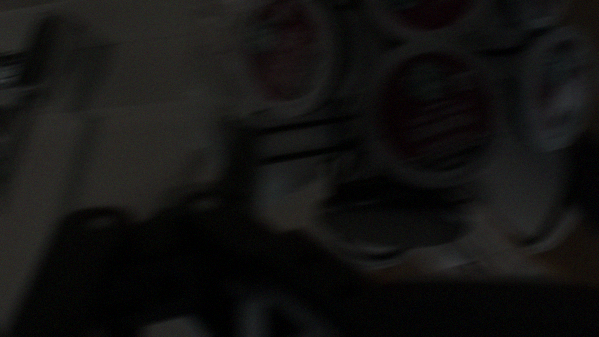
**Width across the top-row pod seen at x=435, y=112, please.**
Probably around 4.9 centimetres.

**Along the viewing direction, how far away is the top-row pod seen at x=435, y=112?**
19.0 centimetres or so.

